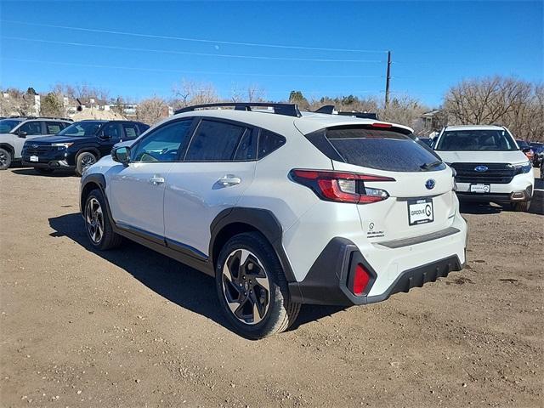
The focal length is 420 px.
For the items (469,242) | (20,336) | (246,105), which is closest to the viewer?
(20,336)

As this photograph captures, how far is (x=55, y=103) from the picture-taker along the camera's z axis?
56250mm

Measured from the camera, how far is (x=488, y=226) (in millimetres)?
7059

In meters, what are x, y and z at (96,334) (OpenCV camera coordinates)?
(-1.36, 1.01, 3.27)

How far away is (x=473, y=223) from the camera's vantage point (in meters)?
7.23

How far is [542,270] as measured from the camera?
4.89 m

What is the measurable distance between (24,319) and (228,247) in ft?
5.97

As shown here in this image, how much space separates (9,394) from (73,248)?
2998 mm

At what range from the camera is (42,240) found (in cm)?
566

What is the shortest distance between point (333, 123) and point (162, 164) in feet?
6.13

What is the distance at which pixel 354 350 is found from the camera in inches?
123

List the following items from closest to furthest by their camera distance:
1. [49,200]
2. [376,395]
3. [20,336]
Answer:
[376,395] → [20,336] → [49,200]

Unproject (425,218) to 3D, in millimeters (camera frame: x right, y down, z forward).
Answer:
(1154, 112, 3170)

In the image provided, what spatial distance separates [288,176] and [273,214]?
0.29 meters

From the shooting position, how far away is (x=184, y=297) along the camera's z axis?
13.1 feet

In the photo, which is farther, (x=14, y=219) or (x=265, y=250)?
(x=14, y=219)

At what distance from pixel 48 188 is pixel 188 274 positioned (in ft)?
23.9

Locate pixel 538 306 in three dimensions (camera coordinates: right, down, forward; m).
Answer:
(2.48, 0.95, 3.92)

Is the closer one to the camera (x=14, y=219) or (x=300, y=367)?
(x=300, y=367)

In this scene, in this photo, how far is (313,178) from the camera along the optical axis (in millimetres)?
2842

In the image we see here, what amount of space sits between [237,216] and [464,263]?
1.92m

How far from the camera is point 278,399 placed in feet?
8.46
